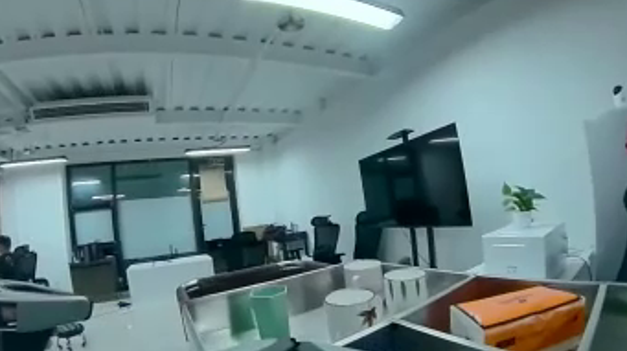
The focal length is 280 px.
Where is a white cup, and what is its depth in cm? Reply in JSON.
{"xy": [352, 311], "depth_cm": 36.5}
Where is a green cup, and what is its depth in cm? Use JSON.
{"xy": [271, 300], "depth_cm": 45.8}
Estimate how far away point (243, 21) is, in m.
2.059
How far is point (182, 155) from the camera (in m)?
4.175
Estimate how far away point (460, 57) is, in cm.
194.2
